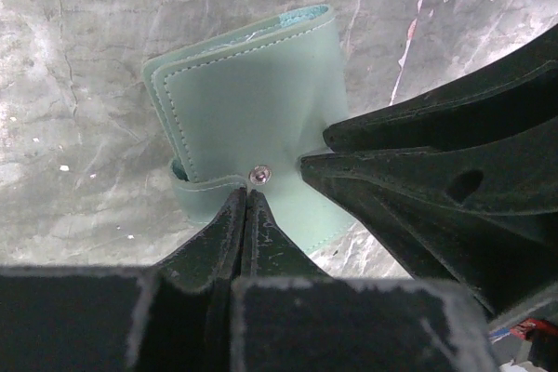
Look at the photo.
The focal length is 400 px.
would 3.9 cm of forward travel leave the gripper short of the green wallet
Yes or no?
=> no
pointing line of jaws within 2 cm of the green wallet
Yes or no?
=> no
